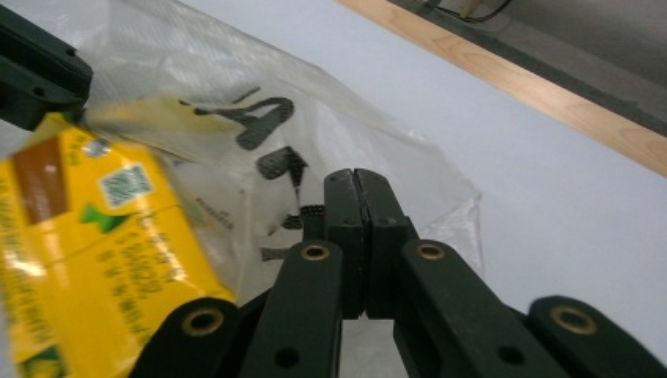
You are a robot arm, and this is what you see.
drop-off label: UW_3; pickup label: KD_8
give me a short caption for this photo robot gripper over a plastic bag and yellow package
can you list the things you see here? a black gripper, a clear plastic bag with dark lettering, a yellow package, a white tabletop with a wooden edge, and part of another black gripper or tool.
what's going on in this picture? a closed black gripper points at a see-through plastic bag on a white table, with a yellow package on the left and another black device reaching in by it.
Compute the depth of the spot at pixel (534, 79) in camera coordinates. Approximately 0.288 metres
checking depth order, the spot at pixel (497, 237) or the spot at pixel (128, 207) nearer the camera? The spot at pixel (128, 207)
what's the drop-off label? UW_3
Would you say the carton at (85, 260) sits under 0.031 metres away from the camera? No
